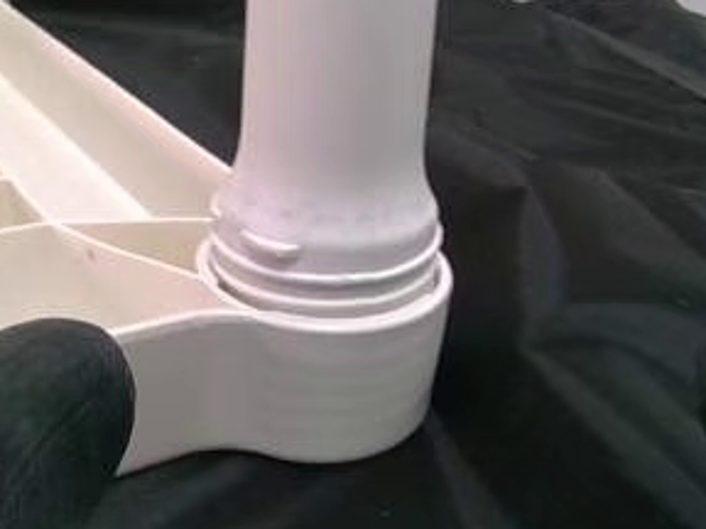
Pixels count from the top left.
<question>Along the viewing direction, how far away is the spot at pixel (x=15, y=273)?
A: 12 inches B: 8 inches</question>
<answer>B: 8 inches</answer>
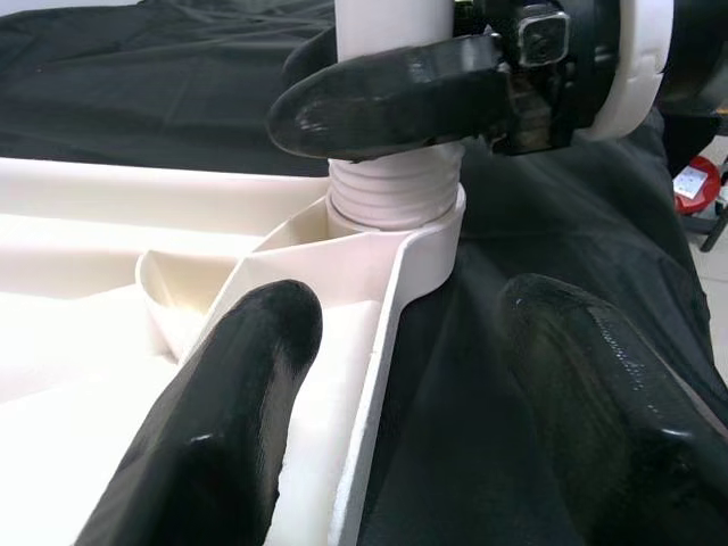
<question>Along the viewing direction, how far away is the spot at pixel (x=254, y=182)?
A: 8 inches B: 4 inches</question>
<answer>A: 8 inches</answer>
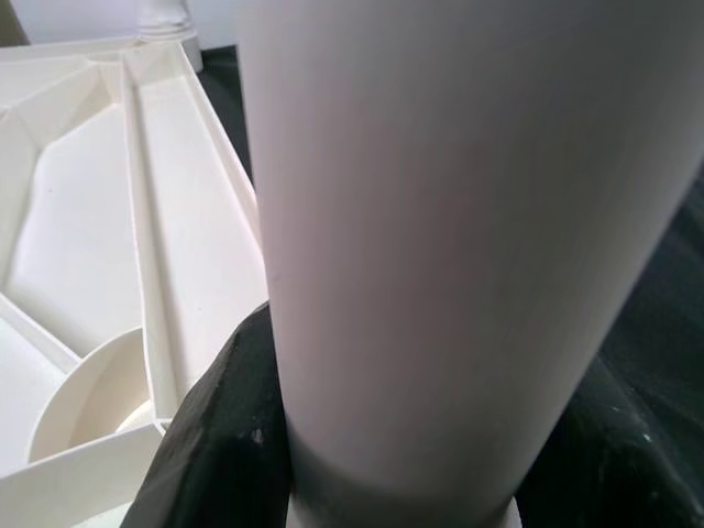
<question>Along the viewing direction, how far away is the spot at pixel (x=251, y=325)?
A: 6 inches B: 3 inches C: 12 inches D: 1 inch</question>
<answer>B: 3 inches</answer>
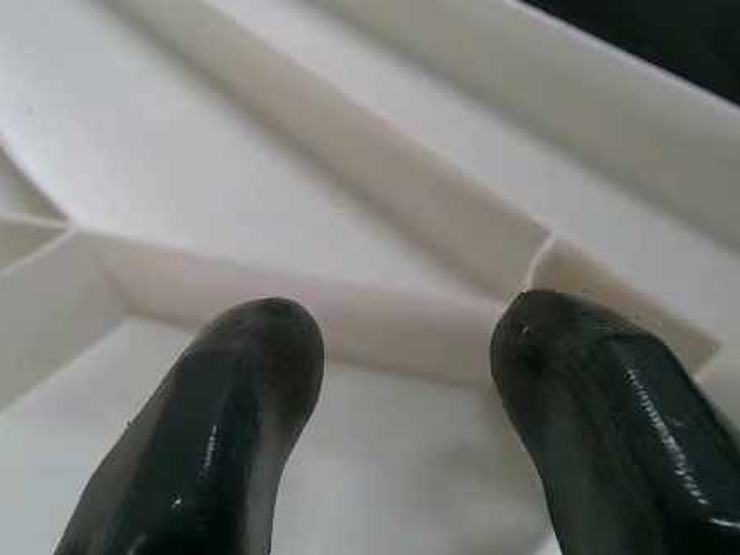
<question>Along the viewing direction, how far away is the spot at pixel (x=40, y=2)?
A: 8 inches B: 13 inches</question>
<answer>A: 8 inches</answer>
